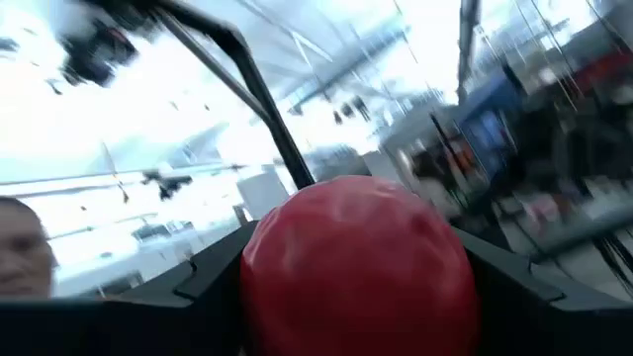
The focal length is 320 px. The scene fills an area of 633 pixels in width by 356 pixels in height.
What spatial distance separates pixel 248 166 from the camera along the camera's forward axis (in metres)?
4.138

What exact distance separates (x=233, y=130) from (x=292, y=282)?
3.963 m

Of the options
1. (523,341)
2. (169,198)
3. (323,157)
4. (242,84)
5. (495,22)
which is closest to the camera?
(523,341)

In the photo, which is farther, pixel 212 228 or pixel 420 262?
pixel 212 228

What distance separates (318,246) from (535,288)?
43 millimetres

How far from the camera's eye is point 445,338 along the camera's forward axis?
66mm

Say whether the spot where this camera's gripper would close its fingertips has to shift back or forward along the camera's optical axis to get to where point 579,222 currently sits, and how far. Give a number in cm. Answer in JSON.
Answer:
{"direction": "forward", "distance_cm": 88.3}

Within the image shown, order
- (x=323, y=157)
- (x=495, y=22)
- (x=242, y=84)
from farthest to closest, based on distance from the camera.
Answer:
(x=323, y=157)
(x=495, y=22)
(x=242, y=84)

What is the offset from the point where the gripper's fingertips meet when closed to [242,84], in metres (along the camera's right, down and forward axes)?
(-0.159, -0.207, 0.535)

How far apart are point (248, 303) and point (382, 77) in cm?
433.3

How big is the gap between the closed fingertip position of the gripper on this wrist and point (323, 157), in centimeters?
424.8

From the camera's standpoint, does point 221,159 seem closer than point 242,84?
No

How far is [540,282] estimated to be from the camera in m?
0.064

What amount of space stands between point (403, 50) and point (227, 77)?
3.845m

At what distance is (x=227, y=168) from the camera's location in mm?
4010

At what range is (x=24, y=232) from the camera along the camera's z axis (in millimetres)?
670

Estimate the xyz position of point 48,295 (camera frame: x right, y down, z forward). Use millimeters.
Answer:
(-585, 256, 695)

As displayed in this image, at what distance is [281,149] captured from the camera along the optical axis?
2.321 ft

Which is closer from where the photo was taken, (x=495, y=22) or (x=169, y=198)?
(x=495, y=22)

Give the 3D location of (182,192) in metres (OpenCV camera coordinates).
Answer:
(-1.559, 0.162, 3.724)

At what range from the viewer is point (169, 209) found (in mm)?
3615

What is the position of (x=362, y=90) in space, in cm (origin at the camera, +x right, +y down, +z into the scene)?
(60.4, -115.3, 420.6)

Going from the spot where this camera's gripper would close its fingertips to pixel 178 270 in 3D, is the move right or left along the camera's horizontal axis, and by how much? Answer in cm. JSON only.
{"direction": "left", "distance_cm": 4.0}

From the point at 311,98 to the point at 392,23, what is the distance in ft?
4.378

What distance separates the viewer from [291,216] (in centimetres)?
7.5

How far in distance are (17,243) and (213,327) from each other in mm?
837

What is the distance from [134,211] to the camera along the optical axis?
344.7 centimetres
